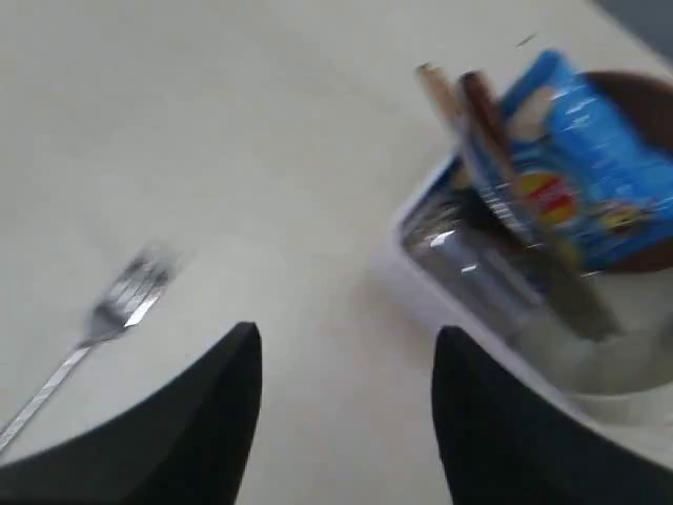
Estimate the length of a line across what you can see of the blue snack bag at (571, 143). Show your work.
True size ≈ 12.4 cm
Edge pixels: (520, 79), (652, 244)
Size in the image = √((652 − 520)² + (244 − 79)²) = 211 px
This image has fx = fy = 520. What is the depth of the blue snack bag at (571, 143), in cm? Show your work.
Depth = focal length × true size ÷ size in the image = 520 × 12.4 ÷ 211 = 30.6 cm
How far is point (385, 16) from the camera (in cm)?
41.1
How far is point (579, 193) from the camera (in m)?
0.296
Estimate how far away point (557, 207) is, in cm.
31.7
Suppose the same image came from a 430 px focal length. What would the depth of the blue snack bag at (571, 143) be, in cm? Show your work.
Depth = focal length × true size ÷ size in the image = 430 × 12.4 ÷ 211 = 25.3 cm
